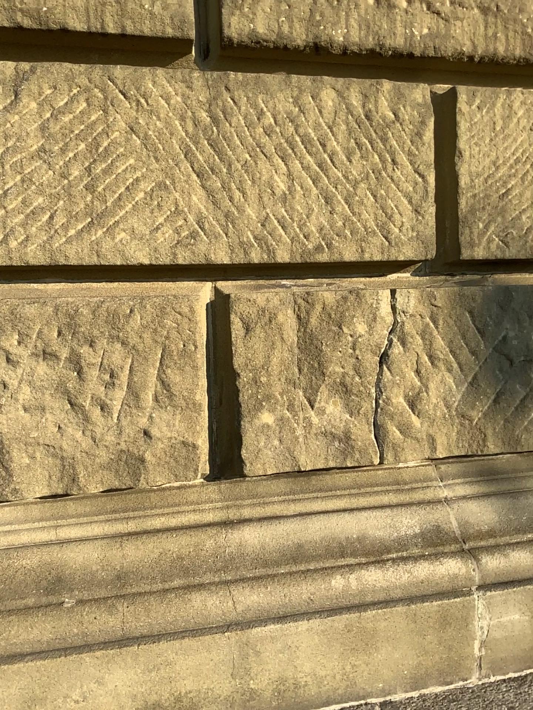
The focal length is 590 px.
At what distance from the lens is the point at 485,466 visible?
1.63m

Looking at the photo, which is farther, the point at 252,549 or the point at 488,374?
the point at 488,374

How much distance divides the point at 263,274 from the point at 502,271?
2.13 feet

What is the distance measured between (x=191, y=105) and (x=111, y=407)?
0.71 m

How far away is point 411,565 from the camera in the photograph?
4.67 ft

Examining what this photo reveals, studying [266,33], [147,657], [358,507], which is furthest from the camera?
[358,507]

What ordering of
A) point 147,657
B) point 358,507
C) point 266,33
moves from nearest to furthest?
point 147,657 → point 266,33 → point 358,507

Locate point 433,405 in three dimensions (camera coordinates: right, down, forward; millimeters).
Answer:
(429, 148, 1509)

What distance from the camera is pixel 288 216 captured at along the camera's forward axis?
55.4 inches

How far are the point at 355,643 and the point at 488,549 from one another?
41 cm

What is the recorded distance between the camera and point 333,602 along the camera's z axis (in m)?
1.36

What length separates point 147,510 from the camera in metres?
1.42

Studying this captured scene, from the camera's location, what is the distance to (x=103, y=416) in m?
1.33

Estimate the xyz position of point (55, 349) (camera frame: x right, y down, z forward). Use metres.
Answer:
(-0.47, 0.00, 1.31)

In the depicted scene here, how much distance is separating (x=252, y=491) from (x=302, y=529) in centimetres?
16

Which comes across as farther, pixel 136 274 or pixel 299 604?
pixel 136 274

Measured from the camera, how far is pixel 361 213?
1.45 m

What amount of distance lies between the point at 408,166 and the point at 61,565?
1.26 meters

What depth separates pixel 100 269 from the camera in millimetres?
1409

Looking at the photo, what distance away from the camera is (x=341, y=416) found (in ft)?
4.77

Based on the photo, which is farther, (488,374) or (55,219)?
(488,374)

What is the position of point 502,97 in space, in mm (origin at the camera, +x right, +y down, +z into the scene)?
(617, -651, 1534)

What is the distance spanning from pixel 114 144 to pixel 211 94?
0.83 ft
